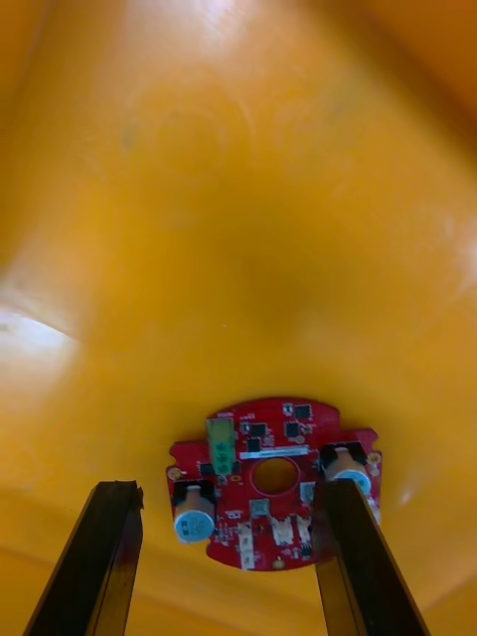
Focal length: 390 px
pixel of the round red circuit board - x=273, y=483
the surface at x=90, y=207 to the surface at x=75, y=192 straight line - 0.6 centimeters
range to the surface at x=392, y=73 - 10.9 centimeters
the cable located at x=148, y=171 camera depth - not found
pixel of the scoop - not in the image
